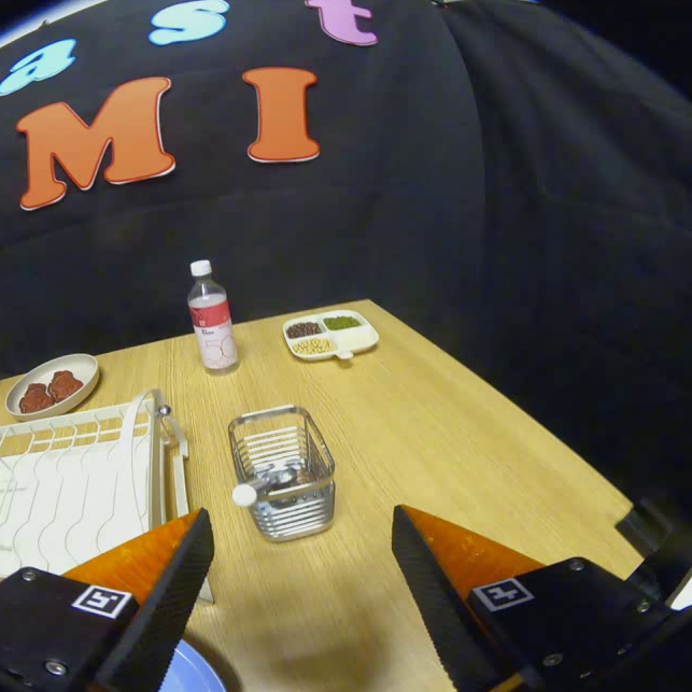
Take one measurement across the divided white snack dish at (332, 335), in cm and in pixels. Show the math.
Actual span ≈ 15.3 cm
Opposite edges: (286, 341), (375, 331)
Span in the image = √((375 - 286)² + (341 - 331)²) = 90 px
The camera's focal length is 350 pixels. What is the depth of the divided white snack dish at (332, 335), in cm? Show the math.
Distance = focal length · actual span / span in the image = 350 · 15.3 / 90 = 59.5 cm
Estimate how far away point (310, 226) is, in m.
0.69
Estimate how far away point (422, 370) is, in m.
0.50
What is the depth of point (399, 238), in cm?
74.3
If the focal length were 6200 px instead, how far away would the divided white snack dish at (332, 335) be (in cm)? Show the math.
Distance = focal length · actual span / span in the image = 6200 · 15.3 / 90 = 1054.0 cm
